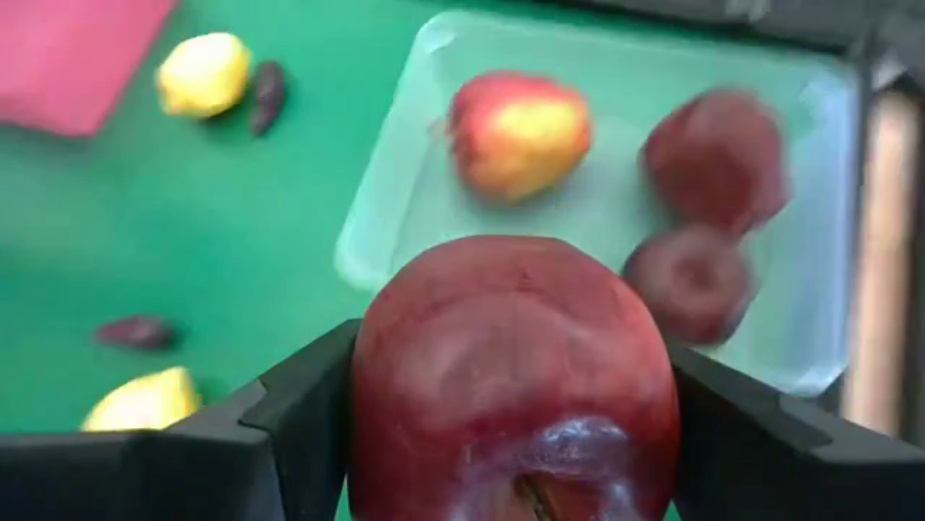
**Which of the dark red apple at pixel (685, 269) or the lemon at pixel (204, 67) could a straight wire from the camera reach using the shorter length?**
the dark red apple

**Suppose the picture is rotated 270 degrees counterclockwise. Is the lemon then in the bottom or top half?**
top

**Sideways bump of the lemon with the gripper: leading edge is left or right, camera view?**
left

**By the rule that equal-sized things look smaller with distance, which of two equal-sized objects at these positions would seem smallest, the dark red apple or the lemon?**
the lemon

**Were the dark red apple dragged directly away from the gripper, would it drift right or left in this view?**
right

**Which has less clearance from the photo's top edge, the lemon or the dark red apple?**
the lemon

